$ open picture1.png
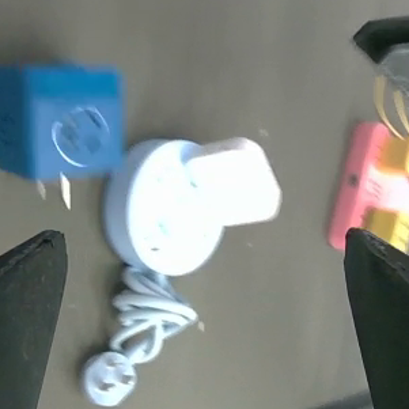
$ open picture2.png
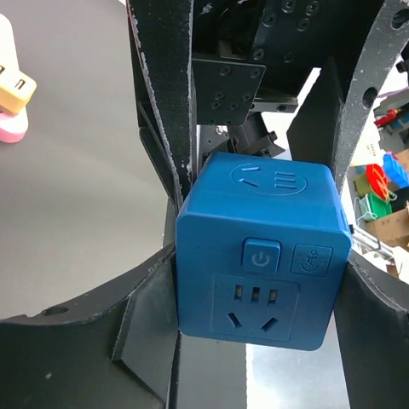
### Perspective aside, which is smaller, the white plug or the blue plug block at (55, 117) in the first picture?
the white plug

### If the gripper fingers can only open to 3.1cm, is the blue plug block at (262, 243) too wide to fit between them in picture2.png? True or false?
true

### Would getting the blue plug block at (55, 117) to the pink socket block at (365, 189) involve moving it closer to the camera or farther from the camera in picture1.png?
farther

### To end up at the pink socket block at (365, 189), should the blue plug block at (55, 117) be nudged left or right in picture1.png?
right

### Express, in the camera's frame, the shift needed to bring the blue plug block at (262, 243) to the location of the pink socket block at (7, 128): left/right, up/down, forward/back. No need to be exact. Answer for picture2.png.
left by 26cm, up by 9cm, forward by 23cm

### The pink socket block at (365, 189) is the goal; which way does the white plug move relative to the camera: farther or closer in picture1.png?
farther

